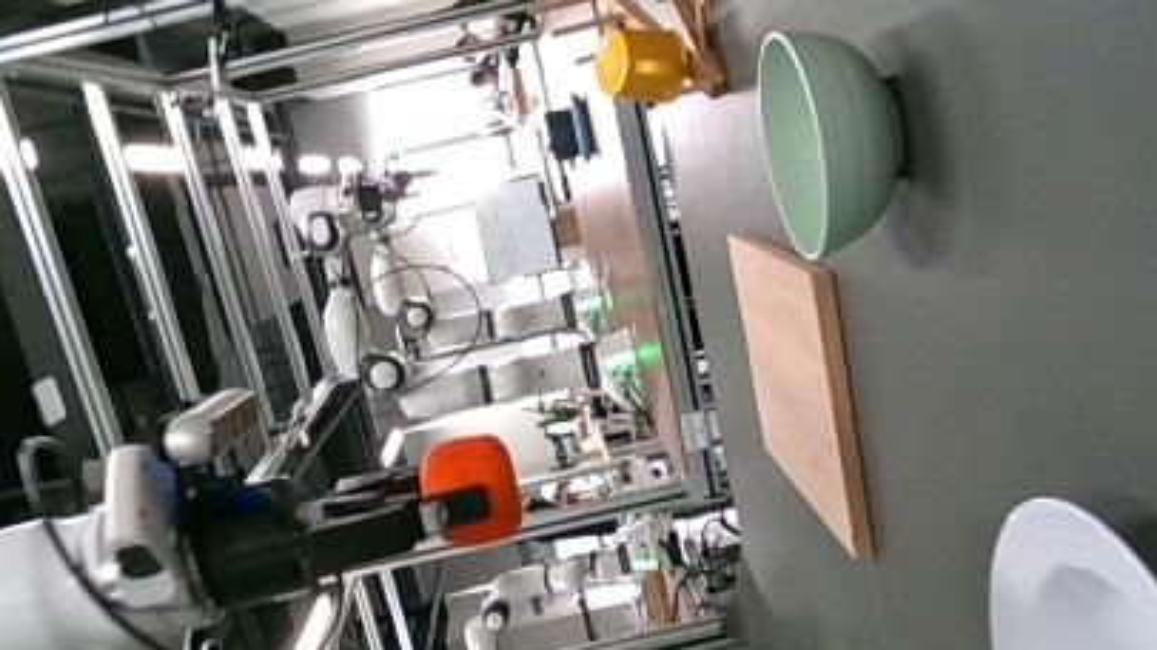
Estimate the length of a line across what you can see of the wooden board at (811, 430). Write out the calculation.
Actual span ≈ 25.1 cm
Opposite edges: (778, 247), (829, 530)
Span in the image = √((829 - 778)² + (530 - 247)²) = 288 px
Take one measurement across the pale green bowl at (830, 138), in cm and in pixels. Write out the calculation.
Actual span ≈ 11.6 cm
Opposite edges: (818, 35), (848, 243)
Span in the image = √((848 - 818)² + (243 - 35)²) = 210 px
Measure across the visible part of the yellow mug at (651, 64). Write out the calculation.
Actual span ≈ 8.8 cm
Opposite edges: (597, 64), (685, 64)
Span in the image = 685 - 597 = 88 px
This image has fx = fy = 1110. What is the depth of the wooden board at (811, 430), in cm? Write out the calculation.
Depth = focal length · actual span / span in the image = 1110 · 25.1 / 288 = 96.7 cm
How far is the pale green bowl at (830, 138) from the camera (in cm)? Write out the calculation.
Depth = focal length · actual span / span in the image = 1110 · 11.6 / 210 = 61.3 cm
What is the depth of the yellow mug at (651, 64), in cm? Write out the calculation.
Depth = focal length · actual span / span in the image = 1110 · 8.8 / 88 = 111.0 cm
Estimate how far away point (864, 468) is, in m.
0.866
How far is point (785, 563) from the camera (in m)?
1.324
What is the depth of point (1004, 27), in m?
0.469
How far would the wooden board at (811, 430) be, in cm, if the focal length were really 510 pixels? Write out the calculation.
Depth = focal length · actual span / span in the image = 510 · 25.1 / 288 = 44.4 cm
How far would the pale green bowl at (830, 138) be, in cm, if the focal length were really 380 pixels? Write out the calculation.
Depth = focal length · actual span / span in the image = 380 · 11.6 / 210 = 21.0 cm
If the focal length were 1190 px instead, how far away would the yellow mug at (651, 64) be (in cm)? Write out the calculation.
Depth = focal length · actual span / span in the image = 1190 · 8.8 / 88 = 119.0 cm
